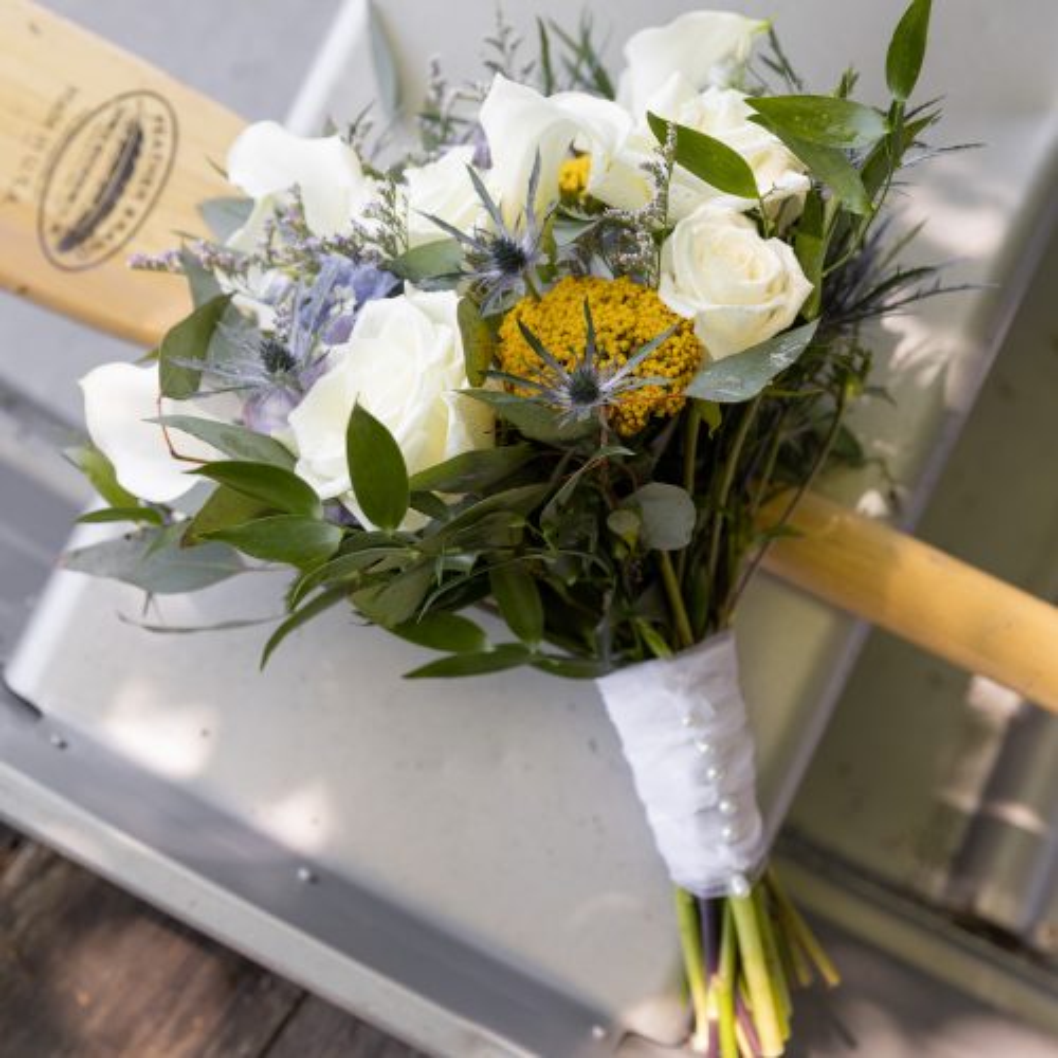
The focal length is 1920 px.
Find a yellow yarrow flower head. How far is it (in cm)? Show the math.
Location: (599, 352)
Opposite edges: (500, 333), (697, 369)
Apparent size = sqrt((697 - 500)^2 + (369 - 333)^2) = 200 px
True size ≈ 7.5 cm
Distance from the camera = focal length * true size / apparent size = 1920 * 7.5 / 200 = 72.0 cm
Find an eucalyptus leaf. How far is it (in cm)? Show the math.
Location: (155, 561)
Opposite edges: (64, 557), (244, 566)
Apparent size = sqrt((244 - 64)^2 + (566 - 557)^2) = 180 px
True size ≈ 8.1 cm
Distance from the camera = focal length * true size / apparent size = 1920 * 8.1 / 180 = 86.4 cm
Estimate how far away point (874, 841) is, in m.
1.265
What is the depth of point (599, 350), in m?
0.713
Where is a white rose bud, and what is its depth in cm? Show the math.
Location: (392, 392)
Opposite edges: (303, 477), (458, 326)
Apparent size = sqrt((458 - 303)^2 + (477 - 326)^2) = 216 px
True size ≈ 8.0 cm
Distance from the camera = focal length * true size / apparent size = 1920 * 8.0 / 216 = 71.1 cm
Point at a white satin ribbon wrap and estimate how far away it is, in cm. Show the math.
Location: (692, 762)
Opposite edges: (667, 659), (724, 894)
Apparent size = sqrt((724 - 667)^2 + (894 - 659)^2) = 242 px
True size ≈ 11.3 cm
Distance from the camera = focal length * true size / apparent size = 1920 * 11.3 / 242 = 89.7 cm
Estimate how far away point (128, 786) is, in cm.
96.4
